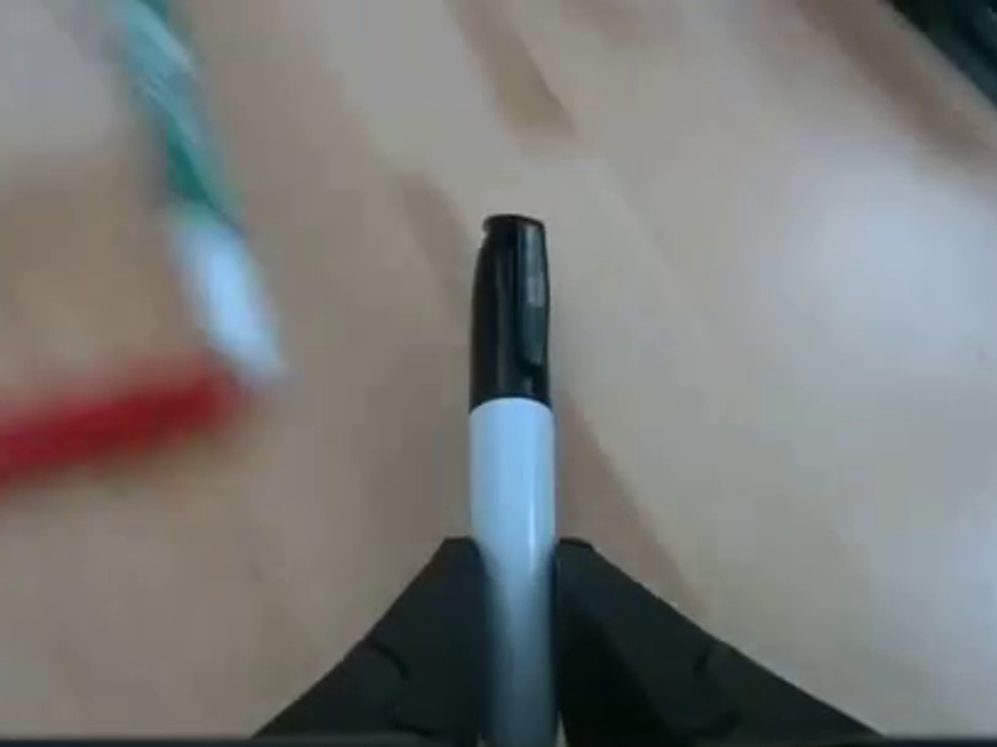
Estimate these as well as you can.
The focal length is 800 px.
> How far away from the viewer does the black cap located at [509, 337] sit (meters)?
I'd say 0.119 meters.
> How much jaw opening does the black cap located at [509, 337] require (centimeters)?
Around 1.2 centimeters across.
